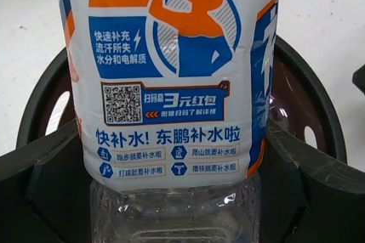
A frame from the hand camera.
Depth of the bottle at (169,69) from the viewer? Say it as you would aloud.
Three inches
